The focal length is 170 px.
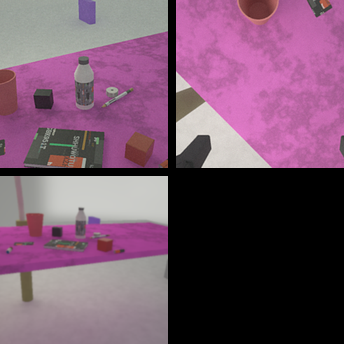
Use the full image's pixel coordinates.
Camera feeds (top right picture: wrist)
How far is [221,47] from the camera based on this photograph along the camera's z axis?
0.500 metres

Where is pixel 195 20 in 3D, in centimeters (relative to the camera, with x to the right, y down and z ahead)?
(-17.9, -17.8, 49.1)

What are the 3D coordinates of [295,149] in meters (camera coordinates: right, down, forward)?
(0.114, 0.208, 0.538)

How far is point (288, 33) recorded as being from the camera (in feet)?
1.606

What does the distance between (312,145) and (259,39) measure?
0.369 metres

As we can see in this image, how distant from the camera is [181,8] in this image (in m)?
0.488

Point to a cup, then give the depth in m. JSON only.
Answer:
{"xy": [258, 10], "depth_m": 0.479}

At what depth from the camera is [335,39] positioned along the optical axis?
48.8cm

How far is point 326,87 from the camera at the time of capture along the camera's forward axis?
508 mm

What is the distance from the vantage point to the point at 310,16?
1.579ft

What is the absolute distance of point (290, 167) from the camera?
1.792 ft

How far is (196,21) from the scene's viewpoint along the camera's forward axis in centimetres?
49.2
